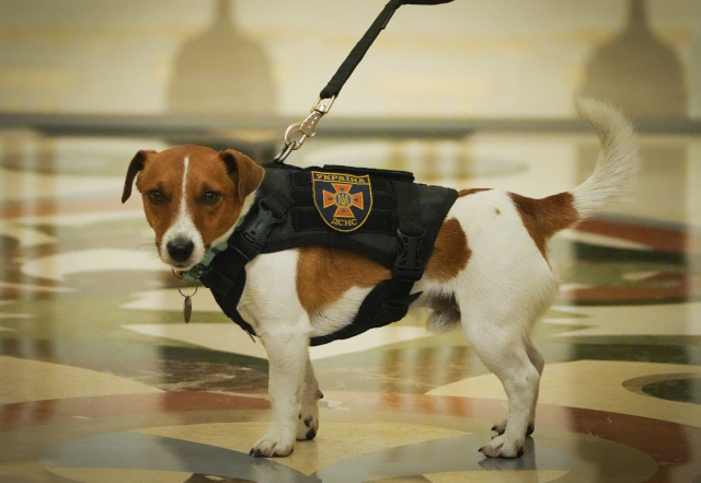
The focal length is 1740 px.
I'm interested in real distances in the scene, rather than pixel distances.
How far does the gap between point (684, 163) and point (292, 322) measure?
62.3 ft

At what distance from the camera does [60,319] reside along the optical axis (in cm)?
1000

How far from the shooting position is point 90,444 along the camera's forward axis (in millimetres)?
5926

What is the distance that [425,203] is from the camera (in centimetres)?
605

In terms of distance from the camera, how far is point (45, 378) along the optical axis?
7.64 meters

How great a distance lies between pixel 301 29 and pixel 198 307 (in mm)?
13651

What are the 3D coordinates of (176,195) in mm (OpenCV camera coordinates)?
(-538, -143, 5406)

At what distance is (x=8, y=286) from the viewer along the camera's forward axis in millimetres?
11570

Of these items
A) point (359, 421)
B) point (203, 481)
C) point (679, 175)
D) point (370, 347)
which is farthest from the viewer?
point (679, 175)

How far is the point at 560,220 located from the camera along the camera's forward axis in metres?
6.18

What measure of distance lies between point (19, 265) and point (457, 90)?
12621 mm

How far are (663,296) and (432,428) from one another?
5.32m

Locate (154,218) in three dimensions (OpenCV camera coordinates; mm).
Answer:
(-616, -73, 5500)

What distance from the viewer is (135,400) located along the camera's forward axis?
278 inches

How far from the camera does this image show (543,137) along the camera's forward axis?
25.8 m

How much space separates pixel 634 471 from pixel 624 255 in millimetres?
8913

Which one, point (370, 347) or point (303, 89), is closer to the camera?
point (370, 347)

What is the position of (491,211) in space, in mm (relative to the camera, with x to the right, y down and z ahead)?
(489, -103, 6066)

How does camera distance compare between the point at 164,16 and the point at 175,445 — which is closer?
the point at 175,445

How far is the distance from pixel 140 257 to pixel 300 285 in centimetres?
822

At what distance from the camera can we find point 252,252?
18.5 feet

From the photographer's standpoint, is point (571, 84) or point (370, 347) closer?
point (370, 347)

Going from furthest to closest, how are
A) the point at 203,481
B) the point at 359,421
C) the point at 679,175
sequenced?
the point at 679,175 → the point at 359,421 → the point at 203,481
